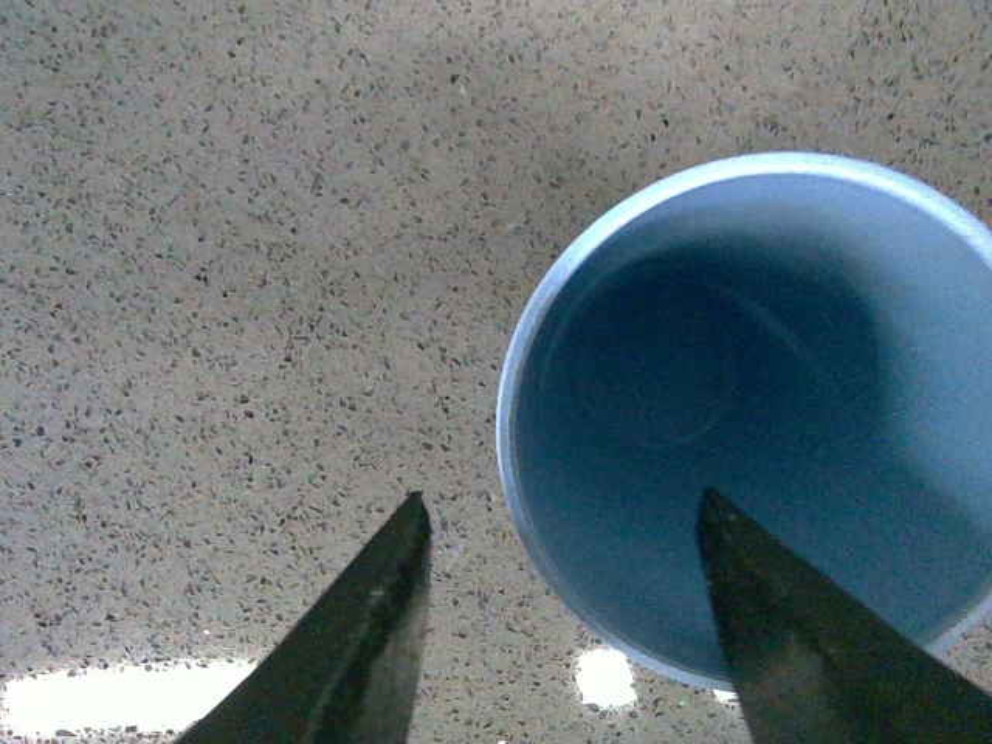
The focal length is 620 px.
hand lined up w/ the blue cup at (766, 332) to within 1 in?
No.

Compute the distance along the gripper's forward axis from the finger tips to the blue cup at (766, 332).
Approx. 0.074 m.

